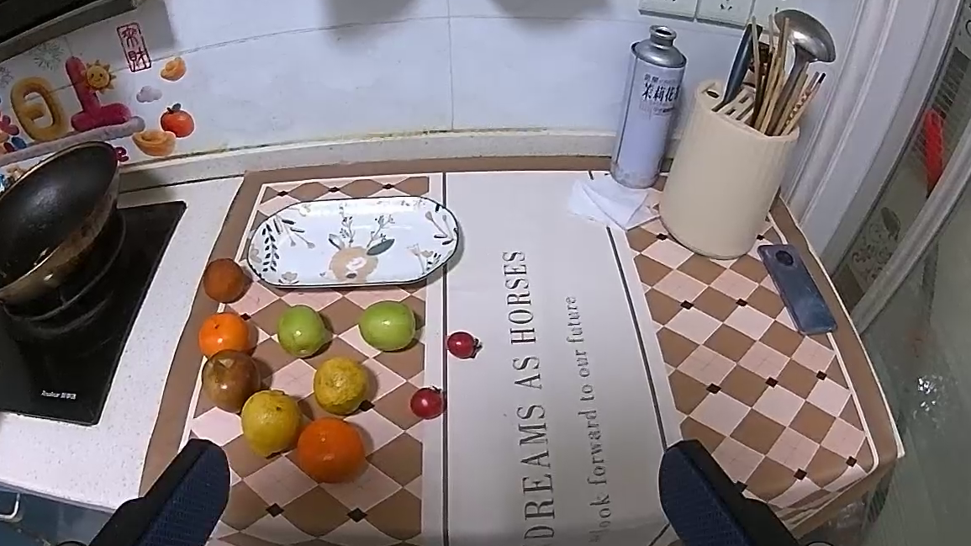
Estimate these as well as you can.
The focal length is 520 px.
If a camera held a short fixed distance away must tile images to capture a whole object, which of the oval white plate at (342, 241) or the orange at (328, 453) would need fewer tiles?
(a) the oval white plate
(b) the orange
(b) the orange

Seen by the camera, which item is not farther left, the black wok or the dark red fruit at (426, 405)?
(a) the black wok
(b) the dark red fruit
(b) the dark red fruit

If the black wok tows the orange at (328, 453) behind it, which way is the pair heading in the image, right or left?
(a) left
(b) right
(a) left

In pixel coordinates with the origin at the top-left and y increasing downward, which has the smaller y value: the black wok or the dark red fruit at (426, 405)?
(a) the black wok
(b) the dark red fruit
(a) the black wok

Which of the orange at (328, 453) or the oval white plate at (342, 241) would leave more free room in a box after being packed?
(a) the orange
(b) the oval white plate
(a) the orange

